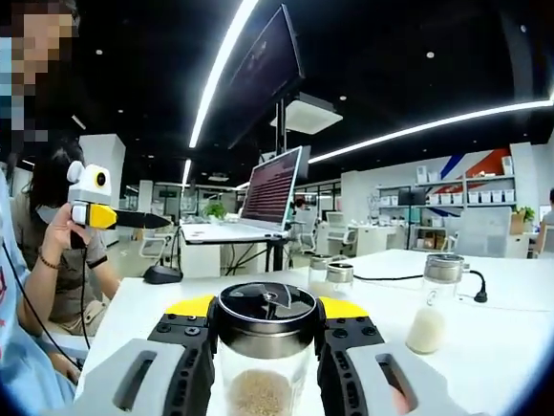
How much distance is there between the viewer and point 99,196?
0.771 ft

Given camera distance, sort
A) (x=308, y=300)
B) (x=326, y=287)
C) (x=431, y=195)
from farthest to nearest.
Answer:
(x=431, y=195)
(x=326, y=287)
(x=308, y=300)

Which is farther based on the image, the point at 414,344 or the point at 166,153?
the point at 166,153

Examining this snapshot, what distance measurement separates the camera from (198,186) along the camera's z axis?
4754mm

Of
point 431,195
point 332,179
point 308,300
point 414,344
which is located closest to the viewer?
point 308,300

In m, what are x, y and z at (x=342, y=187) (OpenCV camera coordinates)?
(1.911, -0.583, 5.649)

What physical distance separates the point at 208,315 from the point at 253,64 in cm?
79.1

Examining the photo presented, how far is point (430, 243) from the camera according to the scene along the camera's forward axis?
3801 mm

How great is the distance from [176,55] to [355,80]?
7.829 ft

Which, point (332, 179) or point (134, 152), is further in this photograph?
point (332, 179)

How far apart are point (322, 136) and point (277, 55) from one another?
3981 mm

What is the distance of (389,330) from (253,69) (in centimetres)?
83.5

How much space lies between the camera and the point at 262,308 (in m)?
0.089

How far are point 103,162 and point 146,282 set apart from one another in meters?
4.358

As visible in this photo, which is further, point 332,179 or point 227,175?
point 332,179

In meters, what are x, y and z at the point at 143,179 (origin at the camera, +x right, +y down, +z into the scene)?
(-3.412, -0.742, 4.325)

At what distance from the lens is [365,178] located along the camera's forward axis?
522.4 cm

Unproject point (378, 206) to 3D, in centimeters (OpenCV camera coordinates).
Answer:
(267.2, -5.0, 481.6)

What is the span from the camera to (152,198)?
446.8 cm

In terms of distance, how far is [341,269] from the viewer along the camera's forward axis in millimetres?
294

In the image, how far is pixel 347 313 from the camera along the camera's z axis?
81 mm

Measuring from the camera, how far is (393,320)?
0.255m

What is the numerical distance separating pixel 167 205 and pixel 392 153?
6.060m
